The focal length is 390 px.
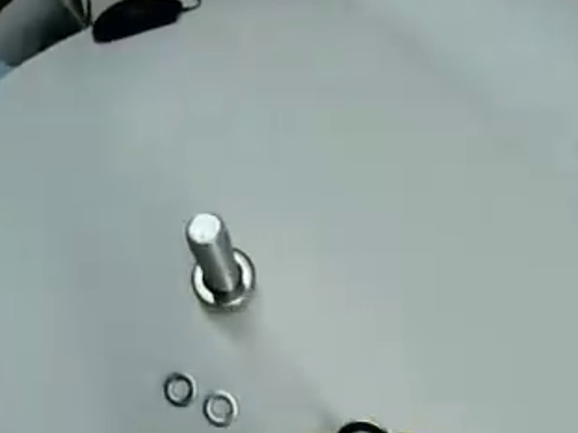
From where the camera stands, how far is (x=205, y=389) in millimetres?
193

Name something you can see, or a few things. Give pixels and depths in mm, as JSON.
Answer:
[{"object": "upright stud", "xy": [214, 259], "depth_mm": 181}]

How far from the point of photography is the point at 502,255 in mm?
236

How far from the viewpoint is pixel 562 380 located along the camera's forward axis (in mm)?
185

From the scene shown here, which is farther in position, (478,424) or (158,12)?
(158,12)

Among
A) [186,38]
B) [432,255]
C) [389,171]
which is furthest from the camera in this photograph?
[186,38]

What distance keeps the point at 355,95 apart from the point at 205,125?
0.423 ft

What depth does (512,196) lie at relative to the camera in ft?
0.871

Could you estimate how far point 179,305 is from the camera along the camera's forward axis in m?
0.221

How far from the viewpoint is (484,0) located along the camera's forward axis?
0.487 metres

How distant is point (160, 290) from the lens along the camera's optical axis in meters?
0.227

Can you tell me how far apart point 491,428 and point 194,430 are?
0.164 meters

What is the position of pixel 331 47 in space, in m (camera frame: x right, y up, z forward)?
(0.038, 0.173, 0.372)

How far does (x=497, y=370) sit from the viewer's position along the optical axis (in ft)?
0.631

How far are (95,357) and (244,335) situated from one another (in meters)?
0.093

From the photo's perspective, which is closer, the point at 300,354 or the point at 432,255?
the point at 300,354

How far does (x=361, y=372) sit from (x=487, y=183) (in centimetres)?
17.6

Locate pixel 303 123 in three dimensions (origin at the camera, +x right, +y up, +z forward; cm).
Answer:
(1.0, 7.3, 30.4)
